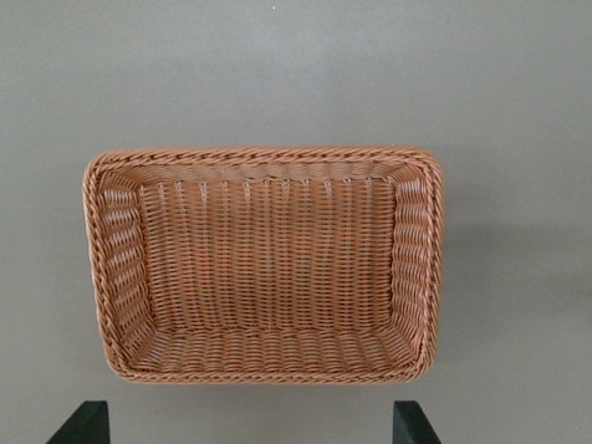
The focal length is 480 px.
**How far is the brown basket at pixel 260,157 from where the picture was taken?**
44.8 cm

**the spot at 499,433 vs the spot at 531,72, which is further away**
the spot at 499,433

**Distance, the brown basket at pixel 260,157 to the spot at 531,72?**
28.5 cm

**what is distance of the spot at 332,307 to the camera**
53.7 cm

